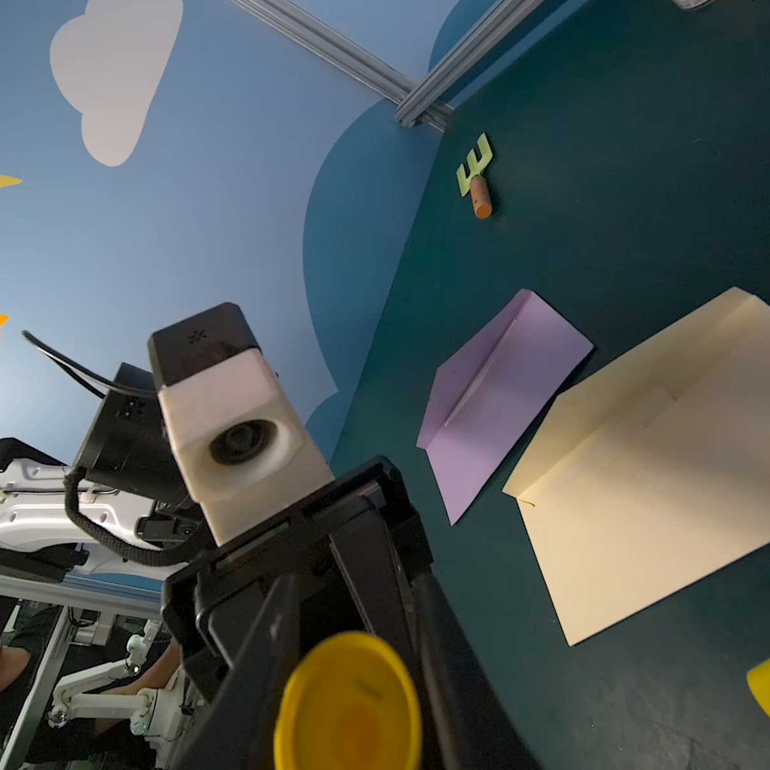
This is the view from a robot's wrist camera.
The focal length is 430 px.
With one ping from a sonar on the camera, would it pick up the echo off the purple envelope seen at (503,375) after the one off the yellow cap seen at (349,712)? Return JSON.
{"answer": "yes"}
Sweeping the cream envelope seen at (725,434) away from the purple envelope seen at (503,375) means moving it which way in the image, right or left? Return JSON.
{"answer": "right"}
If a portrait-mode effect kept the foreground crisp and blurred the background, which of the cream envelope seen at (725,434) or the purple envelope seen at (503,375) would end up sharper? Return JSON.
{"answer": "the cream envelope"}
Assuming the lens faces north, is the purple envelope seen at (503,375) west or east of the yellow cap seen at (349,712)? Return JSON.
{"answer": "east"}
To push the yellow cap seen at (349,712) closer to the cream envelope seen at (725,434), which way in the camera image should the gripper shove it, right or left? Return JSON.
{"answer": "right"}
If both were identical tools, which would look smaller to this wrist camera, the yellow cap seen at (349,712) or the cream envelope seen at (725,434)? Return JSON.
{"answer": "the cream envelope"}
